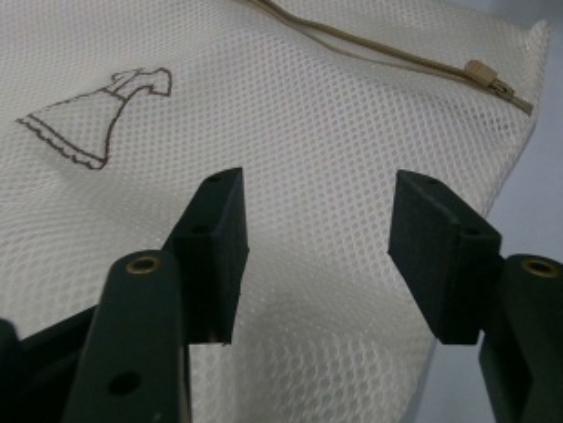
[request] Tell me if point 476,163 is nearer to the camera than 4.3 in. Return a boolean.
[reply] false
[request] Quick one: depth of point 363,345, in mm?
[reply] roughly 135 mm
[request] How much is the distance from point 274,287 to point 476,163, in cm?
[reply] roughly 11.6 cm
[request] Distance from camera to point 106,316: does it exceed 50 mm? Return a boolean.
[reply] true
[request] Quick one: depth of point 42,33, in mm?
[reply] roughly 258 mm
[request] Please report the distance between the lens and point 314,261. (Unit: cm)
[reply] roughly 16.3 cm
